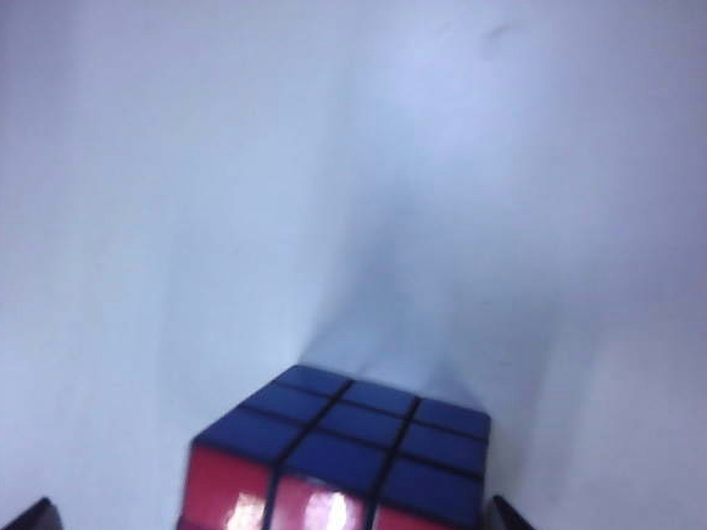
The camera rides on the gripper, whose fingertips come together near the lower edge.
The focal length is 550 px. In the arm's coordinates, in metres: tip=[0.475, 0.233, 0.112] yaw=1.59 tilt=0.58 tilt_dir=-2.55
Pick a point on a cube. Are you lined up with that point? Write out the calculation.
Cube: at (334, 480)
Going straight down, the gripper lands at: (295, 483)
Offset right in the image ≈ 0.008 m
Offset up in the image ≈ 0.002 m
Image right, in the arm's axes = (cos(yaw), sin(yaw)) = (cos(1.59), sin(1.59)) = (-0.019, 1.000)
Image up, in the arm's axes = (-sin(yaw), cos(yaw)) = (-1.000, -0.019)
Move = offset right × image right + offset up × image up = 0.008 × (-0.019, 1.000) + 0.002 × (-1.000, -0.019) = (-0.002, 0.008) m
Target = tip + move = (0.475, 0.233) + (-0.002, 0.008) = (0.473, 0.241) m
Distance to move = √((-0.002)² + 0.008²) = 0.008 m
Lined up (within 0.02 m)? 0.008 < 0.02, so yes
